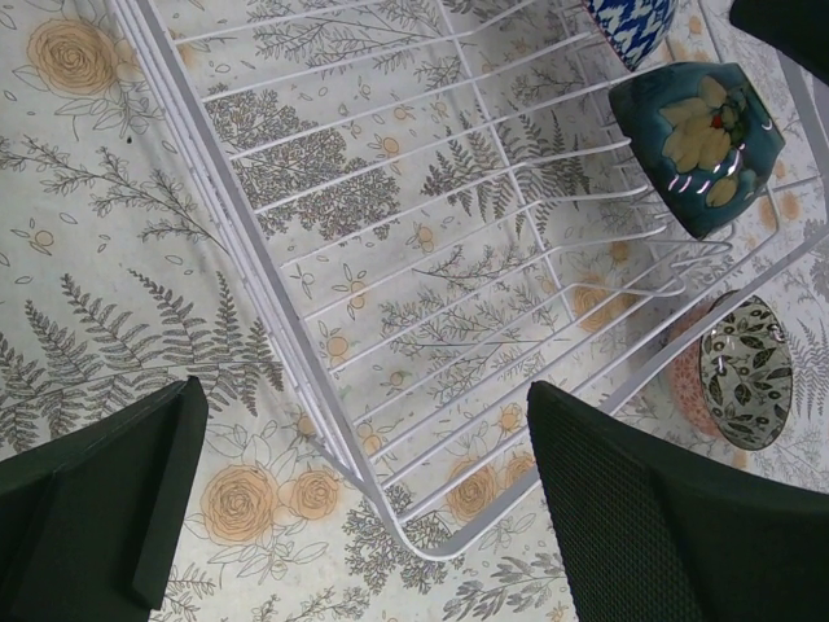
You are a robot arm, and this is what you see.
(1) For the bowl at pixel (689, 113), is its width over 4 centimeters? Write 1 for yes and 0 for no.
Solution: 1
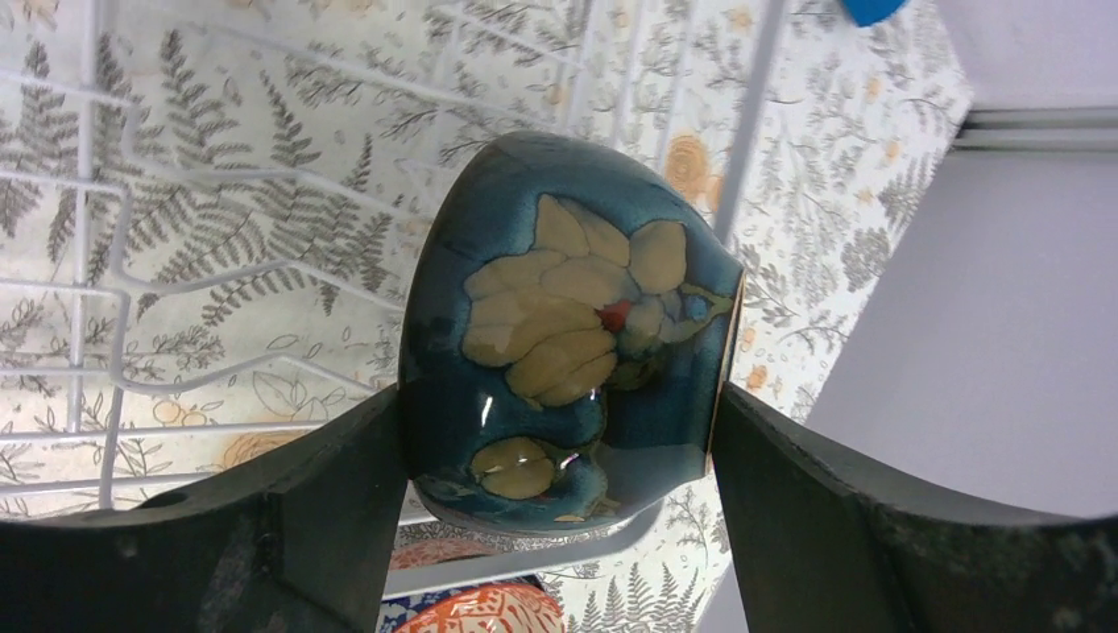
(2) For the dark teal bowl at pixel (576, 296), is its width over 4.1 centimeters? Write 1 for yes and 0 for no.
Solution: 1
